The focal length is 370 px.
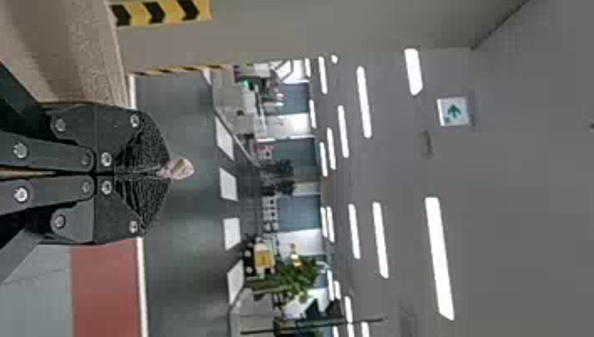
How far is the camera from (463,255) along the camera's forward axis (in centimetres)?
333.5

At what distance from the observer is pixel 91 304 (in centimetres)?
204.9

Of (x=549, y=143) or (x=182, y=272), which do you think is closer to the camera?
(x=549, y=143)

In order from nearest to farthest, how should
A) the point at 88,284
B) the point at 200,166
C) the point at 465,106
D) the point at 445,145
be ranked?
the point at 88,284 < the point at 465,106 < the point at 445,145 < the point at 200,166

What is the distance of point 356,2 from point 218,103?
5065 millimetres

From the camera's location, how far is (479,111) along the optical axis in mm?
2873

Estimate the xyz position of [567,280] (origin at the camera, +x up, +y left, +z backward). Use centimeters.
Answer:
(-65.1, -156.8, -210.5)

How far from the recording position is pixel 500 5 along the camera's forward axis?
2257 millimetres

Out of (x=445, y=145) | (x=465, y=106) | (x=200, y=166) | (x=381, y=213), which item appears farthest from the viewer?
(x=381, y=213)

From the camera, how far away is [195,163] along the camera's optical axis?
15.830 ft

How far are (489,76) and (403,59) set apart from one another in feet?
6.004

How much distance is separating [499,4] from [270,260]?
24.026ft

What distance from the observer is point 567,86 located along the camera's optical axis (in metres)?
1.974

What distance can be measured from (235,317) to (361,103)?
4.390 m

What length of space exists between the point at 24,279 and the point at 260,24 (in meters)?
1.795

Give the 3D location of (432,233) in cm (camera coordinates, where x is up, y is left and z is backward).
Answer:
(-70.9, -146.0, -394.9)

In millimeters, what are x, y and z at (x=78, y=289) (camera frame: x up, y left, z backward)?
(-656, 1189, -1941)

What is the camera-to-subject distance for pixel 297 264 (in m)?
9.220

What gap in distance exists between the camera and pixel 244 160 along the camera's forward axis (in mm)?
10451

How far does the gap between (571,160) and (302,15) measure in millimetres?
1709

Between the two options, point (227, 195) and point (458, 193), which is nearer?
point (458, 193)

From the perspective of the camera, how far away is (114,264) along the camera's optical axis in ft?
7.794

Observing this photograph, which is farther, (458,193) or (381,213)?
(381,213)
